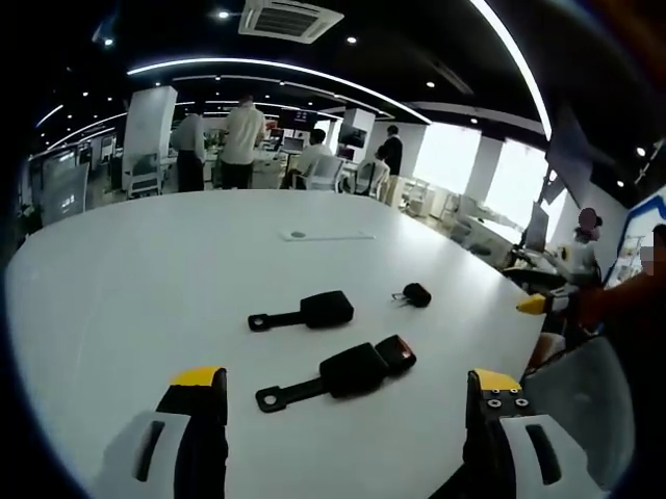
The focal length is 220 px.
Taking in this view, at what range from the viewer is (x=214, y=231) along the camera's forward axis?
517mm

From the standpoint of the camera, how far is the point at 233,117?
73.38 inches

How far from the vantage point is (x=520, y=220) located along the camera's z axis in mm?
3196

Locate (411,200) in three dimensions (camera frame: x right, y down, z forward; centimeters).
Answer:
(140.3, -134.8, 424.6)

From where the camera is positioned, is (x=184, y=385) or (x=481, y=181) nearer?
(x=184, y=385)

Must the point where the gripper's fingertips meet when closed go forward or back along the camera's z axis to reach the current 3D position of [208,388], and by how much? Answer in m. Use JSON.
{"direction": "back", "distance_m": 0.044}

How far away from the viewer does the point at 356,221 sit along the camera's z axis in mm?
803

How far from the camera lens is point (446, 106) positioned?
144.21 inches

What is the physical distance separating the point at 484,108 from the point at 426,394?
16.576 ft

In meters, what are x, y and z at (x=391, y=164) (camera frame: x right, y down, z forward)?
(0.855, -1.782, 3.541)

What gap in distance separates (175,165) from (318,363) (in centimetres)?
330.1

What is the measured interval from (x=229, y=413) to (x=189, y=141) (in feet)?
8.944

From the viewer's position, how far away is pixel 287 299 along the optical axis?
361 millimetres

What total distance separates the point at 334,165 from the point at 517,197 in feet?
11.767

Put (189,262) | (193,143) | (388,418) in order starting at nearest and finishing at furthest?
(388,418), (189,262), (193,143)

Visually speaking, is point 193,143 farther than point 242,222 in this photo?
Yes

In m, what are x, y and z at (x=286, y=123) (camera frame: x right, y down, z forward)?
(-1.001, -2.521, 3.217)

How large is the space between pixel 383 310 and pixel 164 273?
43.1 cm

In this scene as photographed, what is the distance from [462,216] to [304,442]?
8.663 feet

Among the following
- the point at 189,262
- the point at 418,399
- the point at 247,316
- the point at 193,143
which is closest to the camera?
the point at 418,399

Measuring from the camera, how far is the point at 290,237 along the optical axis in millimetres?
570

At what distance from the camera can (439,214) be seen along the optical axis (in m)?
4.150

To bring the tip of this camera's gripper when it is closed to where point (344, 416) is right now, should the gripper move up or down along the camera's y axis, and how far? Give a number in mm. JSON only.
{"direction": "down", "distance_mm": 112}

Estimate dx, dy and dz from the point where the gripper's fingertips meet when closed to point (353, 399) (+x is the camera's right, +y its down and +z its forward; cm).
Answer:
(0.8, 10.2, 11.4)

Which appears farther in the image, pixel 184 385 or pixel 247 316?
pixel 247 316

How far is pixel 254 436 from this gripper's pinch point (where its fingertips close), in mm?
156

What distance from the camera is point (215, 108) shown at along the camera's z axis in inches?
151.33
